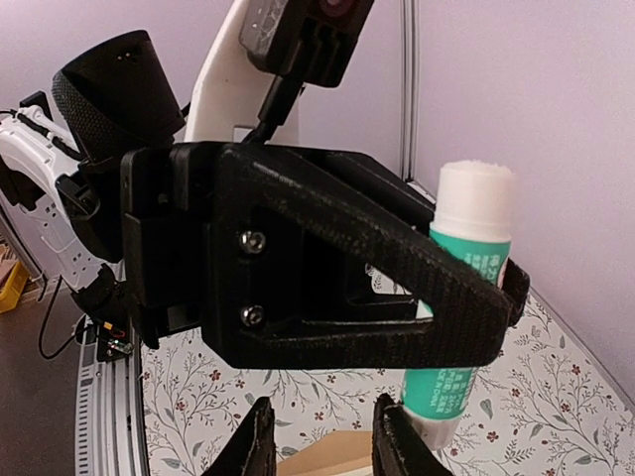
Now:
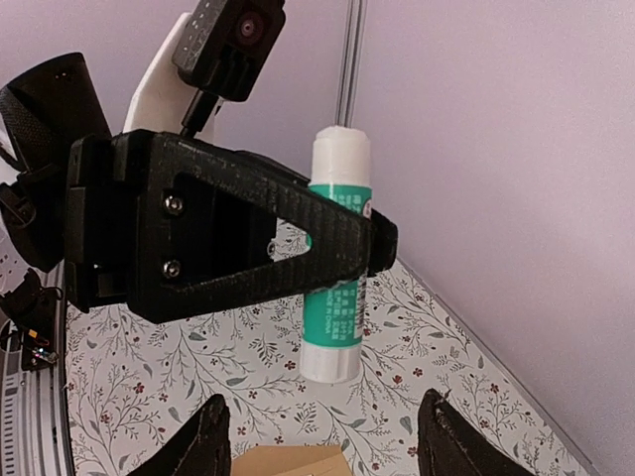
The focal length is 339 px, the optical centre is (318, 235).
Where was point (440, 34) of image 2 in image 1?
[496, 0]
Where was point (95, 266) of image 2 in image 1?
moved
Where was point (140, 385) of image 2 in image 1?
[216, 372]
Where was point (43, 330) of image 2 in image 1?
[118, 322]
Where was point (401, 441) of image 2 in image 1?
[481, 426]
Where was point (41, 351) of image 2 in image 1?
[116, 342]
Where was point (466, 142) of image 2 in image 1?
[537, 109]
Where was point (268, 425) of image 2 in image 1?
[346, 410]
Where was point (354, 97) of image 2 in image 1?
[418, 74]
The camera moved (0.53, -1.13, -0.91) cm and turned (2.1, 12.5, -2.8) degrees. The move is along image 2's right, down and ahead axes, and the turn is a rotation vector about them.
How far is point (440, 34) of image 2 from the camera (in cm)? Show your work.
In image 1: (496, 0)
Lens distortion: too large to triangulate
Depth ≈ 51.0 cm
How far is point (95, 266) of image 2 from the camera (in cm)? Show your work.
In image 1: it moved, so can't triangulate
Depth ≈ 10.1 cm
